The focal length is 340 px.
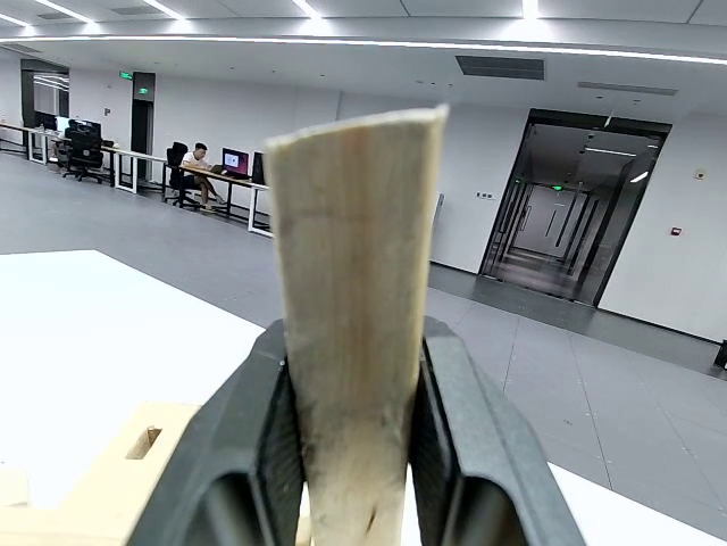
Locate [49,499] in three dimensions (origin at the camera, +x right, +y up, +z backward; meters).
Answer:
(-0.201, -0.132, -0.217)

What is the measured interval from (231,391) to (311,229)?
3.2cm

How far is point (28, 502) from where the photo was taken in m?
0.21

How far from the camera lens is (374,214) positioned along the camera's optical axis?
53 mm

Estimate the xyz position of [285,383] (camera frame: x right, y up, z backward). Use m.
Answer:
(-0.014, -0.017, -0.065)

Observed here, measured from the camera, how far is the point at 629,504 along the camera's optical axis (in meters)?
0.33

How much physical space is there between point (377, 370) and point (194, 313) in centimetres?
55.0

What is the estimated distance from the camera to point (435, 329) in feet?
0.25

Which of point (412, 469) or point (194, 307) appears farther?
point (194, 307)

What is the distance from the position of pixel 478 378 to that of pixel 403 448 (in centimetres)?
2.2

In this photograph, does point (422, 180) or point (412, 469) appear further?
point (412, 469)

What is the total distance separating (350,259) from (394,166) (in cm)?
1.6

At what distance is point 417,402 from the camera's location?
0.07 meters

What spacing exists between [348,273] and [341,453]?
3.9 cm

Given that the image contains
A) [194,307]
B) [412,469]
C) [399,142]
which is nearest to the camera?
[399,142]

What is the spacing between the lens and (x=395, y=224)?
0.05 meters

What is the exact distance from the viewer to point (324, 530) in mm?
83

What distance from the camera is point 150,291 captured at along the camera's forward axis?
586mm

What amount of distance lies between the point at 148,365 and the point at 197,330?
10.8 cm

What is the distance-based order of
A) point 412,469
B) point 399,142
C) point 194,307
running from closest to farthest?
1. point 399,142
2. point 412,469
3. point 194,307

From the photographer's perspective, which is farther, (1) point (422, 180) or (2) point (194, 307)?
(2) point (194, 307)

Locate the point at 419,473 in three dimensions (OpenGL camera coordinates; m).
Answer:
(0.012, -0.036, -0.069)

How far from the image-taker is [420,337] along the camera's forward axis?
0.06m
